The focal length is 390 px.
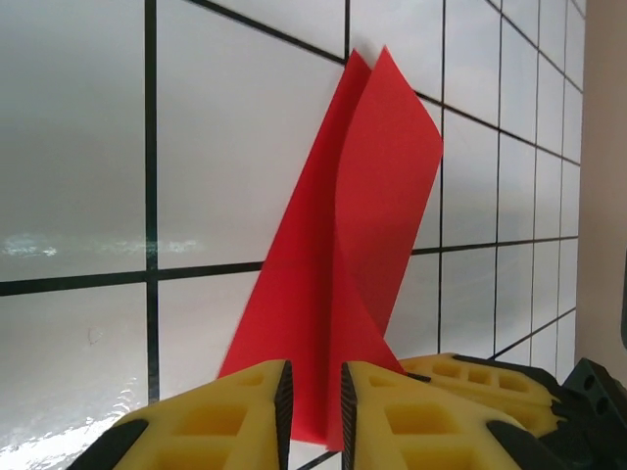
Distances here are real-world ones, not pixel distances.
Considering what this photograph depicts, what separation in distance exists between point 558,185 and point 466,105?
0.839 ft

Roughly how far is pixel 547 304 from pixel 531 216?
0.388 feet

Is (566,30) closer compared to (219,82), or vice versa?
(219,82)

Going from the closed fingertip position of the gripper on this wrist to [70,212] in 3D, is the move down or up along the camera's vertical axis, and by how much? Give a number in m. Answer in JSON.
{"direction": "up", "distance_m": 0.041}

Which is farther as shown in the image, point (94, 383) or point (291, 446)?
point (291, 446)

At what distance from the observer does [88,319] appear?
0.394ft

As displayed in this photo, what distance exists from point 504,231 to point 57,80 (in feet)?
1.138

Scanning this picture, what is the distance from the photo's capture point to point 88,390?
120 mm

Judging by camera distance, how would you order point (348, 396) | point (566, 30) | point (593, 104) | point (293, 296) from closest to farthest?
point (348, 396) < point (293, 296) < point (566, 30) < point (593, 104)

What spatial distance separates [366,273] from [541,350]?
33.9 cm

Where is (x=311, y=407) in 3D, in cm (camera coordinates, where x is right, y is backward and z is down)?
(0.0, -18.3, 8.1)

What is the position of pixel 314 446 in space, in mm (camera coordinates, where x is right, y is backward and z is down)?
(2, -190, 103)

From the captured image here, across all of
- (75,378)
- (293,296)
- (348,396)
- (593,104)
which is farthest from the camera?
(593,104)

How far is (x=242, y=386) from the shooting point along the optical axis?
0.076 meters

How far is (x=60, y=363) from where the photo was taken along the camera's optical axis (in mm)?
115

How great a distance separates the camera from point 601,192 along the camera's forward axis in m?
0.571

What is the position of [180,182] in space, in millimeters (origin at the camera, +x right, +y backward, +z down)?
(-47, -139, -20)

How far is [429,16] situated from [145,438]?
27.9 cm

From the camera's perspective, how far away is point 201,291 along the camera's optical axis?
146 mm

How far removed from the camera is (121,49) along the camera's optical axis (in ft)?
0.407

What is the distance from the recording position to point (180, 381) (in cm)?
14.2

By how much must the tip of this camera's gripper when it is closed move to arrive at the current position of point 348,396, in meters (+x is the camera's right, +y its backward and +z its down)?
(0.006, 0.017, -0.003)

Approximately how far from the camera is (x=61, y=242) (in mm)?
114

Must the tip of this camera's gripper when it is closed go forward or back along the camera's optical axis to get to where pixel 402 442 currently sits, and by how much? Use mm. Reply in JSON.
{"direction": "back", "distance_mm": 35}

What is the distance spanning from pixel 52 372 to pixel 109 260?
0.036 meters

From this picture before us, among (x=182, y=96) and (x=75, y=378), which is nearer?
(x=75, y=378)

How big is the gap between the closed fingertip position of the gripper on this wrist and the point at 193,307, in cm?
6.8
